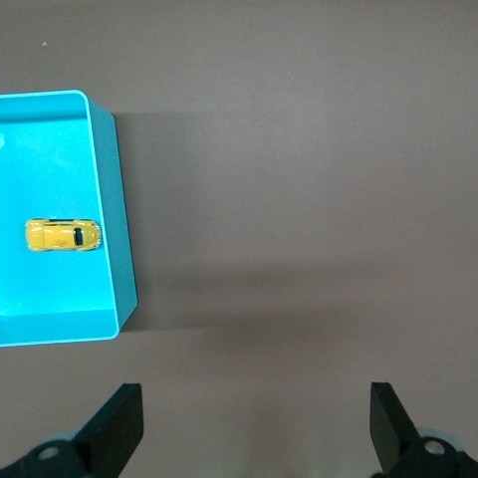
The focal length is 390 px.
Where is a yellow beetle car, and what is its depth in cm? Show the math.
Position in the image: (47, 234)
Edge pixels: (63, 219), (63, 250)
Size in the image = 250 − 219 = 31 px
Physical size ≈ 4.6 cm
Depth = focal length × physical size ÷ size in the image = 390 × 4.6 ÷ 31 = 57.9 cm
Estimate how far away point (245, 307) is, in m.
0.621
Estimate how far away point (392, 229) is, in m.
0.602
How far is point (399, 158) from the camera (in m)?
0.582
